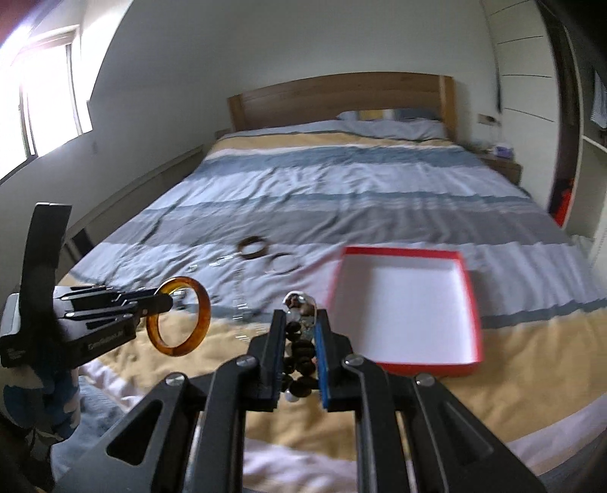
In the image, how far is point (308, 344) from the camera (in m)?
0.108

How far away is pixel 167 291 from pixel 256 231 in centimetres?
36.9

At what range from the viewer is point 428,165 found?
0.807 meters

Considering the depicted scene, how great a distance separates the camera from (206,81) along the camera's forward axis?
5.188 ft

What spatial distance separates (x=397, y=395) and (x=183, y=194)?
1.104 metres

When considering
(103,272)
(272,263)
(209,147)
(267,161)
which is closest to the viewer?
(272,263)

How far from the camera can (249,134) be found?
1499mm

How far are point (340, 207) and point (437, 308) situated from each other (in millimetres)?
378

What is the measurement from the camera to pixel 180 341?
1.077ft

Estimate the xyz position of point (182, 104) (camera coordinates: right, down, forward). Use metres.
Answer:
(-1.100, -1.405, 1.630)

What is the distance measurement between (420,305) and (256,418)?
276 mm

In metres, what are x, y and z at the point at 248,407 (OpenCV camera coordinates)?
(-0.018, 0.051, 0.065)

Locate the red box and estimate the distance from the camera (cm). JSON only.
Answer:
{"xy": [467, 290], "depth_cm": 27.0}

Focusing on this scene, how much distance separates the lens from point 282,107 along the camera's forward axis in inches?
63.36

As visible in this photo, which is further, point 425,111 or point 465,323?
point 425,111

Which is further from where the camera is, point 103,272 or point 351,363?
point 103,272

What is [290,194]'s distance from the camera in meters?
0.719

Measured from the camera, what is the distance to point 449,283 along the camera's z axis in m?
0.328

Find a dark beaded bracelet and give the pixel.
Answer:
[302, 349]
